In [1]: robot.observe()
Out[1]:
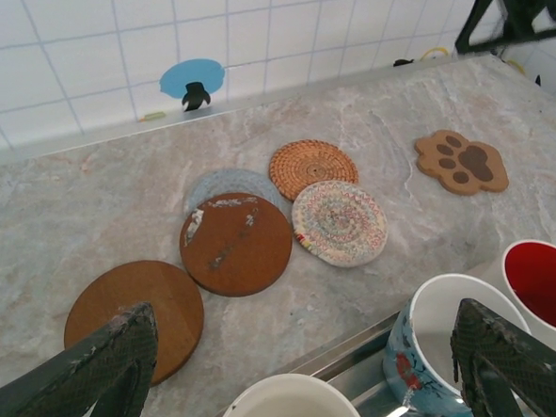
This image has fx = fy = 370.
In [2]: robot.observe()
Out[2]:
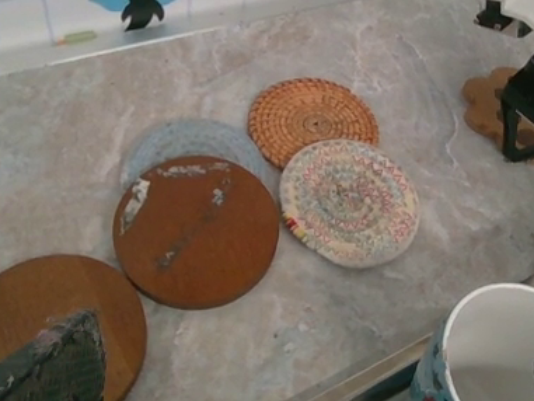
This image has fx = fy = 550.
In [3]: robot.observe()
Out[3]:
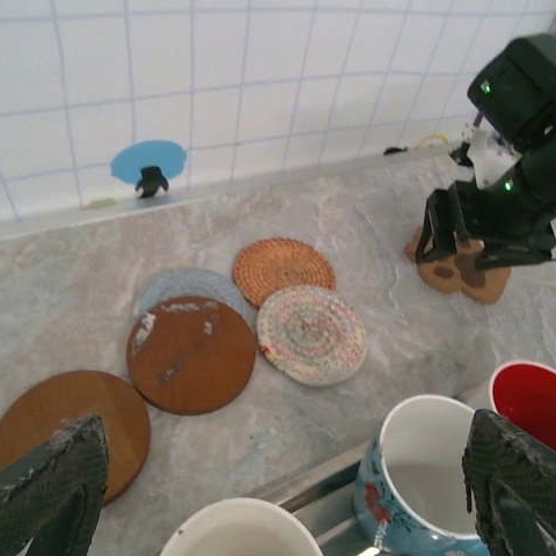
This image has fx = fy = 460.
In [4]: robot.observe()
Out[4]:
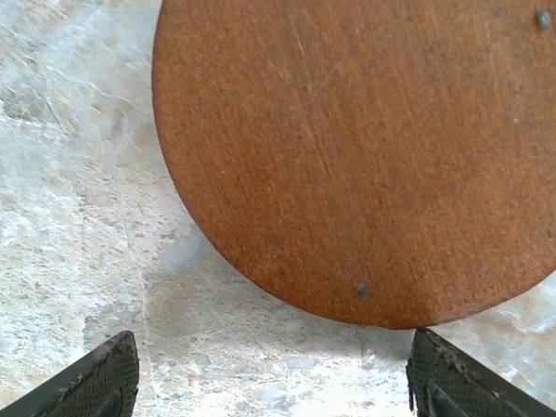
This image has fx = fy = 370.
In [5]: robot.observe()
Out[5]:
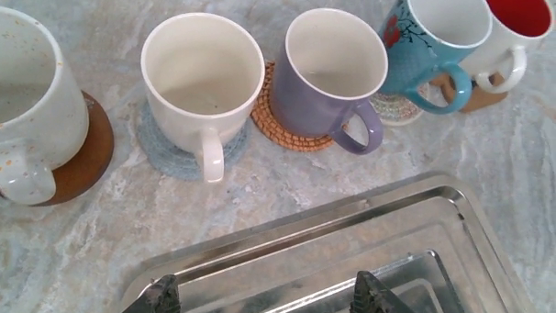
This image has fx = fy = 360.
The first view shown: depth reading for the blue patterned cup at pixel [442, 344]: 321 millimetres
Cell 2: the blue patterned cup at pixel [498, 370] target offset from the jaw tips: right 103 millimetres; down 182 millimetres; forward 148 millimetres
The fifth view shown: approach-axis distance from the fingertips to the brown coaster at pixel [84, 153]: 201 millimetres
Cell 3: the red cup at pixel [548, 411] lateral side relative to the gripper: right
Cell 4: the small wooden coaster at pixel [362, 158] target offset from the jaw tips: right 20 millimetres; up 49 millimetres; forward 9 millimetres
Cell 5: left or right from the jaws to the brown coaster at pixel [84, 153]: left
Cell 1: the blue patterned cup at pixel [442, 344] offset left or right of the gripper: right 123 millimetres
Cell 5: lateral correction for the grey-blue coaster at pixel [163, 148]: left 90 millimetres
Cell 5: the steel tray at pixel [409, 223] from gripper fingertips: 291 millimetres
